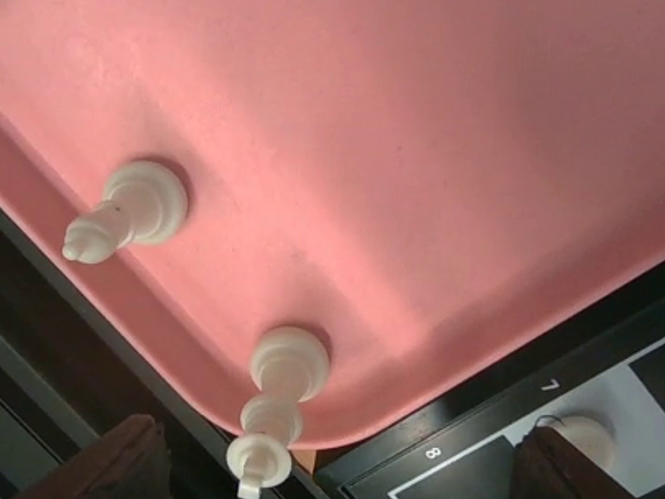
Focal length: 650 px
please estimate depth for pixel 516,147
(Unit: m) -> Approx. 0.137 metres
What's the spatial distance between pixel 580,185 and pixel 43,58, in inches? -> Approx. 4.8 inches
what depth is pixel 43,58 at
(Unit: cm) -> Approx. 14.4 centimetres
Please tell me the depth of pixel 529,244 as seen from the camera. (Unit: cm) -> Approx. 14.4 centimetres
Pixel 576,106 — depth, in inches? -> Approx. 5.2 inches
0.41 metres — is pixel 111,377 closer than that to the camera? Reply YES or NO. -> YES
